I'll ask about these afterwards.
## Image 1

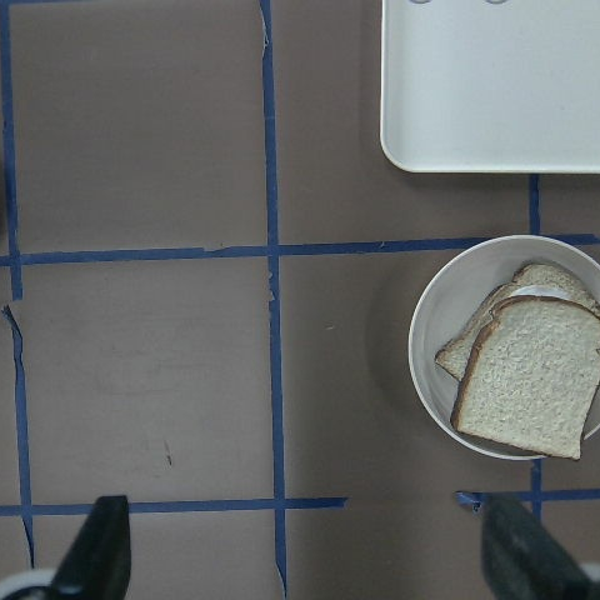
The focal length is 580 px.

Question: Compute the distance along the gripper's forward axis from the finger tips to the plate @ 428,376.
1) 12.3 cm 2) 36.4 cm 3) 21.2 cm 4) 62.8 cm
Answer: 2

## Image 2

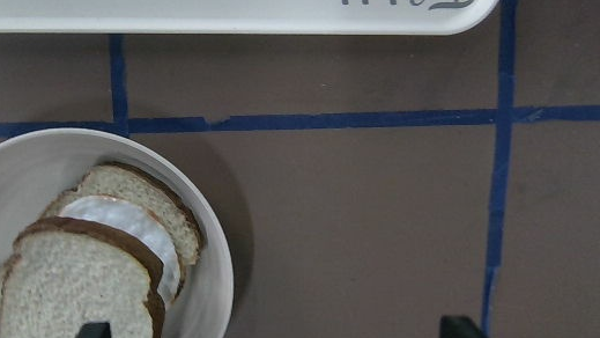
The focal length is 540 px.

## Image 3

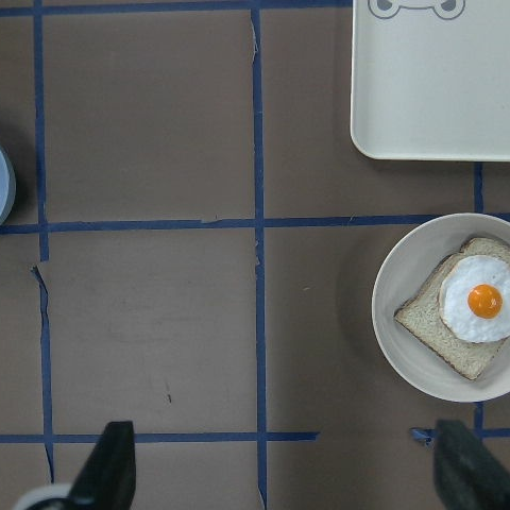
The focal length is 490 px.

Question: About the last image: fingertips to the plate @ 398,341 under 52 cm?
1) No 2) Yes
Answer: 2

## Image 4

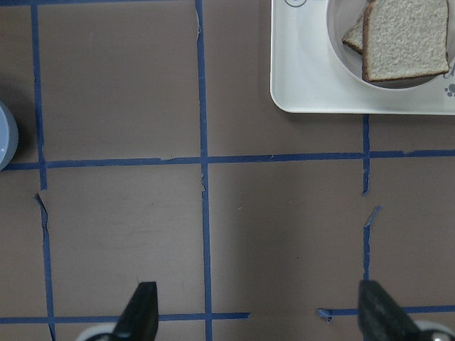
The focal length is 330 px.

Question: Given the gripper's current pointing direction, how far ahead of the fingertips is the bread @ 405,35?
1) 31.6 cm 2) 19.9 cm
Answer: 1

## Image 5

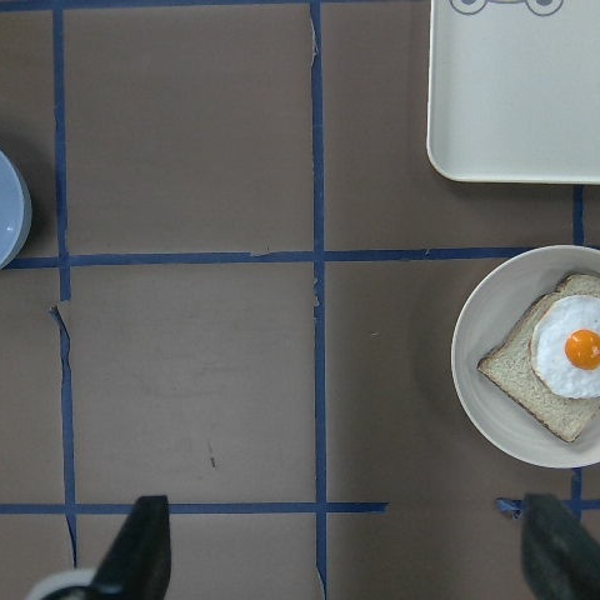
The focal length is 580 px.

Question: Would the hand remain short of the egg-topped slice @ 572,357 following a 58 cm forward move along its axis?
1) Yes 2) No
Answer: 2

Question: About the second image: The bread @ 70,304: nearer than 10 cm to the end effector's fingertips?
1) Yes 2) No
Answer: 2

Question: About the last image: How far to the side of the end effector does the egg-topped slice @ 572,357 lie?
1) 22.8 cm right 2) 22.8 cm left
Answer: 1

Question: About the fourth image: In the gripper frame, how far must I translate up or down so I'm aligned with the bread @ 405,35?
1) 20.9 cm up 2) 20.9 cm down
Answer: 1

